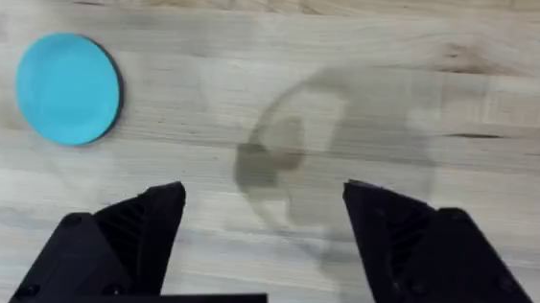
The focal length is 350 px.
Measured from the camera, the plate at column 68, row 89 is 37 cm away.
The physical width of the plate at column 68, row 89 comes out to 12 cm.
